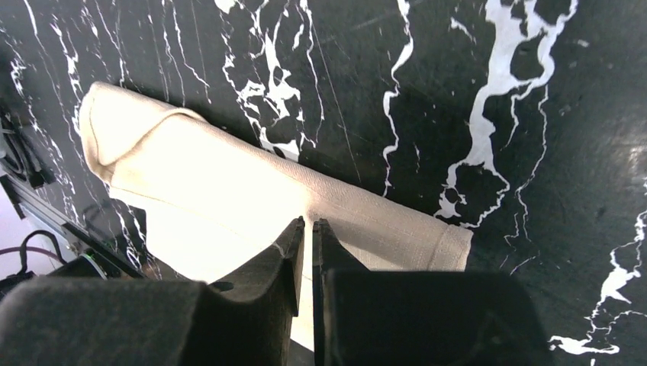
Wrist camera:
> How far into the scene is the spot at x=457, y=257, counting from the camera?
13.5 centimeters
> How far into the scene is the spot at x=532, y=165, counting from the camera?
12.0 centimeters
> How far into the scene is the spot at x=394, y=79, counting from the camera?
13.3 centimeters
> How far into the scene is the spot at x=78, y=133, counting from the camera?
32.4 centimeters
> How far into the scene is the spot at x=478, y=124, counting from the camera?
12.3 centimeters
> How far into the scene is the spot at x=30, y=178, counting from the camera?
44.9 centimeters
